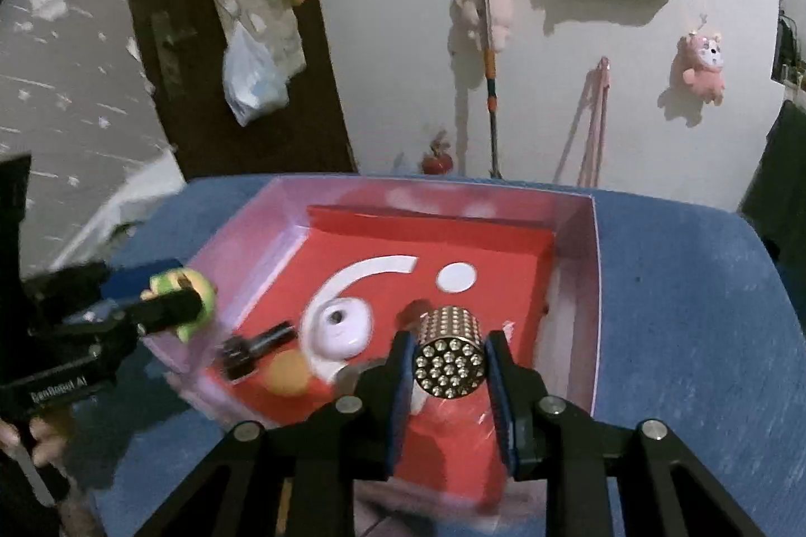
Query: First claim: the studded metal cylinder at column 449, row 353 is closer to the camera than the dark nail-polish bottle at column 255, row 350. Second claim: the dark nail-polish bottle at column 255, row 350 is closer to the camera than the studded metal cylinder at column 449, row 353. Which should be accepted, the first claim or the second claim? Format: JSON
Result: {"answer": "the first claim"}
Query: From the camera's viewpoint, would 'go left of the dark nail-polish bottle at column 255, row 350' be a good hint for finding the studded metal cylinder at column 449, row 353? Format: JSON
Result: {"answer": "no"}
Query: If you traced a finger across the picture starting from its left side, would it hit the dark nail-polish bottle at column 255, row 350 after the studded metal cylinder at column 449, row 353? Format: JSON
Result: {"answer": "no"}
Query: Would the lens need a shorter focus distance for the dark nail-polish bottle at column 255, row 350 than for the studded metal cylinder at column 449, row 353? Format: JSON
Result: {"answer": "no"}
